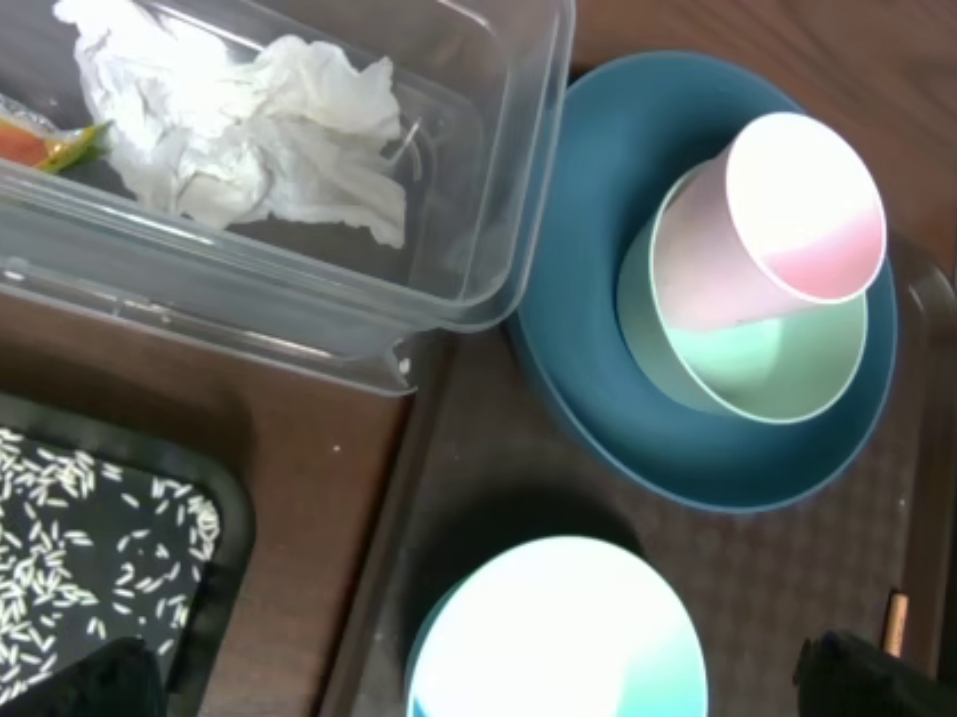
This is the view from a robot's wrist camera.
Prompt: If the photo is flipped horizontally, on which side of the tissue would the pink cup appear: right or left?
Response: Left.

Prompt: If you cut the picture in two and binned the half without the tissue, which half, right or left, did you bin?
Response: Right.

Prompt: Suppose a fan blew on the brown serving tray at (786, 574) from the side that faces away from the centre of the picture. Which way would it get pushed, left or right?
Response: Left.

